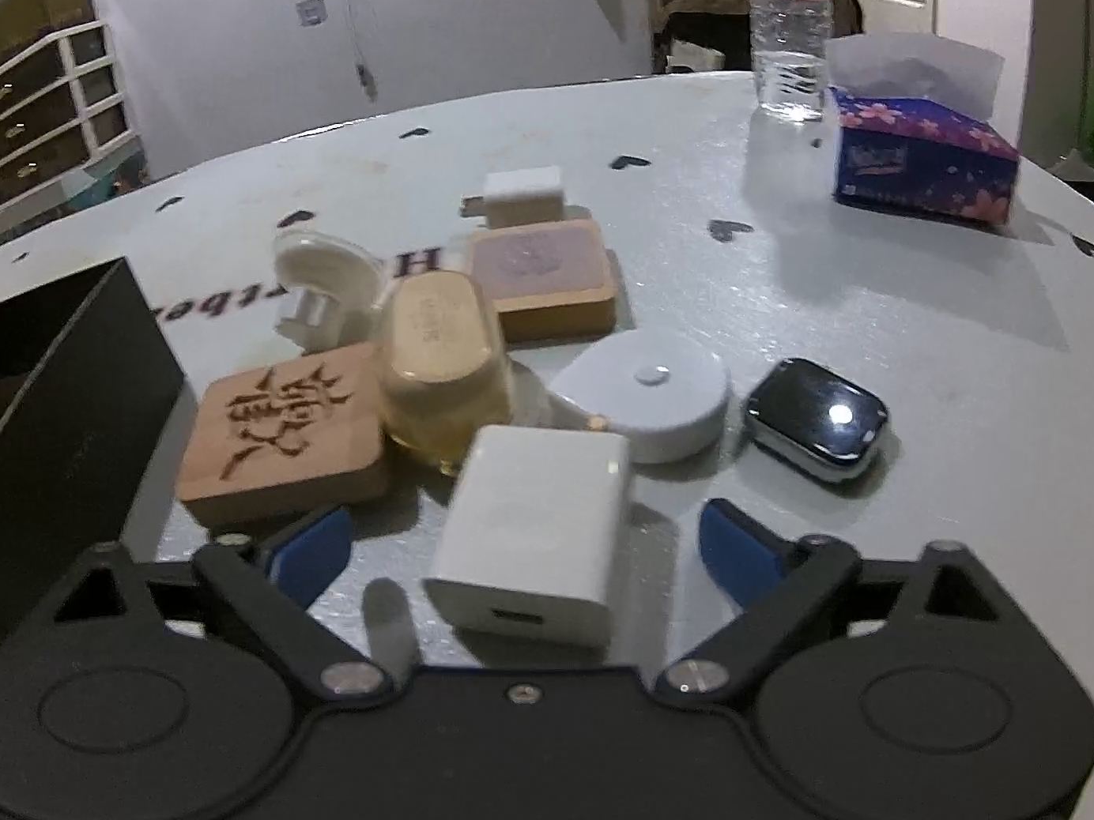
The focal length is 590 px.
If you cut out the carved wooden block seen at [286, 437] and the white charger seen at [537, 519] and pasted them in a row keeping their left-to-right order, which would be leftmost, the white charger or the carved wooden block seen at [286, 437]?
the carved wooden block
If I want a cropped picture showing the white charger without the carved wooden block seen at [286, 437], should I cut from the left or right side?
left
